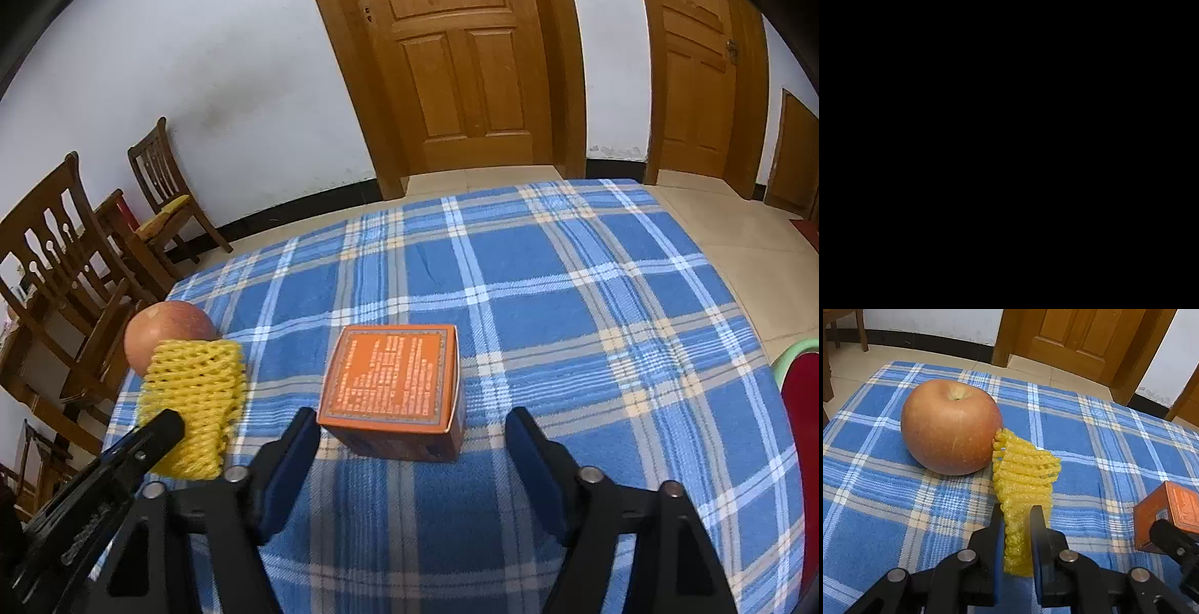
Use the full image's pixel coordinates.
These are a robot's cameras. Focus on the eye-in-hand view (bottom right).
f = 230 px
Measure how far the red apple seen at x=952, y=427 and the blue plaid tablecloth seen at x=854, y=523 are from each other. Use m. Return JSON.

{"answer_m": 0.098}

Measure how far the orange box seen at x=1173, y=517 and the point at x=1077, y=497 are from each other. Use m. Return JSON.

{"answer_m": 0.081}

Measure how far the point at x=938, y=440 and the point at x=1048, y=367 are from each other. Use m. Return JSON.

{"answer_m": 1.624}

